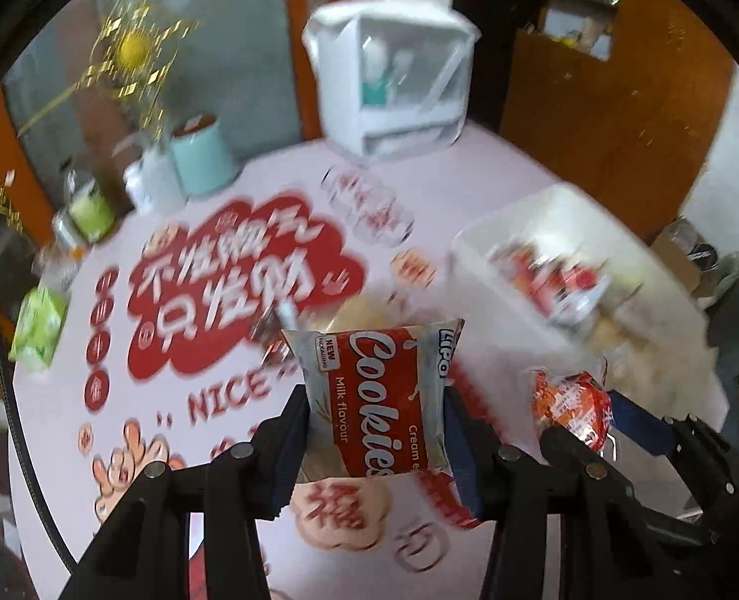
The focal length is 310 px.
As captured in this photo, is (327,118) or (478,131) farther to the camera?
(478,131)

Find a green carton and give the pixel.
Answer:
(38, 327)

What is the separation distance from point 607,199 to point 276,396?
1.96m

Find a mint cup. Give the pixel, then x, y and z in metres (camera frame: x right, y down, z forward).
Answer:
[202,153], at (-0.279, -0.250, 0.418)

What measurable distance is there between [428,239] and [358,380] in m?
0.32

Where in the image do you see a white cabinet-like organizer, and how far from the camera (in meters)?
(399, 73), 0.407 meters

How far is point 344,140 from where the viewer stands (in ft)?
1.62

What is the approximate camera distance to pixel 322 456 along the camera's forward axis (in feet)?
0.34

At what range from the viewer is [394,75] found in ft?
1.34

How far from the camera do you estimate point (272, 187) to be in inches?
18.88

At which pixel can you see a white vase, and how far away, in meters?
(150,178), 0.395 meters

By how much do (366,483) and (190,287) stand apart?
0.32 meters

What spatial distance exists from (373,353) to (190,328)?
0.30 meters

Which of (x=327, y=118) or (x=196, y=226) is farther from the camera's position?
(x=327, y=118)

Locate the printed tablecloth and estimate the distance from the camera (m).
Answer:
(175, 377), 0.278 m

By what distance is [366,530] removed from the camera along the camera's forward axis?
0.20m

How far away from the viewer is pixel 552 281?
29.1cm

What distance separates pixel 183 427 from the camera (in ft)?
0.81

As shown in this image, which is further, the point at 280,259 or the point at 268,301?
the point at 280,259

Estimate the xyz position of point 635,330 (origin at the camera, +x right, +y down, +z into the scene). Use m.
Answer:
(0.275, 0.027, 0.227)

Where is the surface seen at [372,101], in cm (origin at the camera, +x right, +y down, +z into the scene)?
(0.5, -32.6, 42.7)

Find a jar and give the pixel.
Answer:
[87,210]

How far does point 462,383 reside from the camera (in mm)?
276
